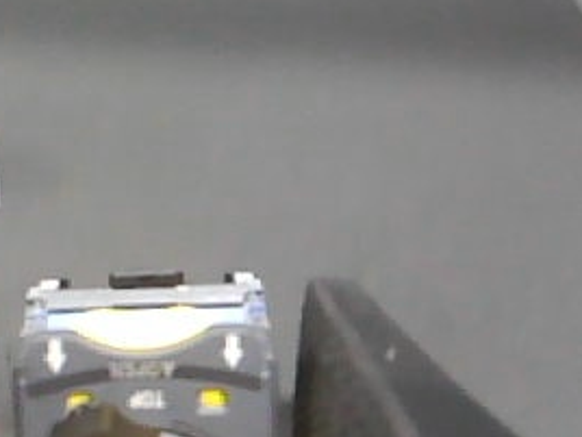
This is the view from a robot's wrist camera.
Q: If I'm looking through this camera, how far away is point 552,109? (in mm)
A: 641 mm
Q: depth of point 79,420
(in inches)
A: 4 in
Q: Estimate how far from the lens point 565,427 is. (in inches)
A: 18 in
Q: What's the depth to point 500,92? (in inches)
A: 26 in
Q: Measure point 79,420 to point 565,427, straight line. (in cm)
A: 37 cm
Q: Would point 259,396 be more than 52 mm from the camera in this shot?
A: yes
